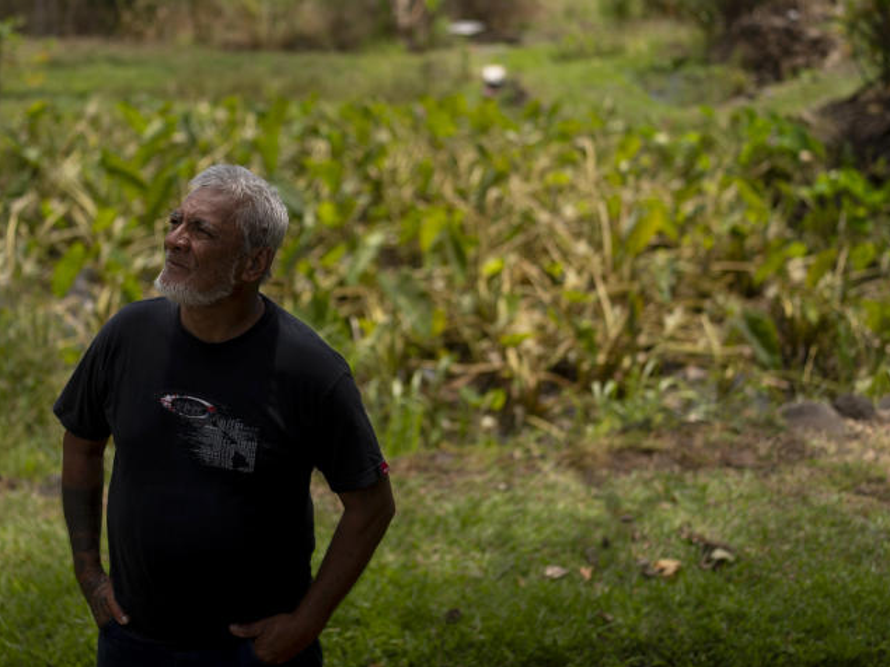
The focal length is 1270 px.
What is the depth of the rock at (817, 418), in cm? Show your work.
Endpoints: (780, 414), (846, 425)
Actual span ≈ 25.1 cm
Span in pixels = √((846 − 780)² + (425 − 414)²) = 67 px
Distance from the camera = focal length × actual span / span in pixels = 1270 × 25.1 / 67 = 475.8 cm
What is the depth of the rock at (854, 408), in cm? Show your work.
Endpoints: (832, 404), (875, 409)
Actual span ≈ 16.4 cm
Span in pixels = √((875 − 832)² + (409 − 404)²) = 43 px
Distance from the camera = focal length × actual span / span in pixels = 1270 × 16.4 / 43 = 484.4 cm
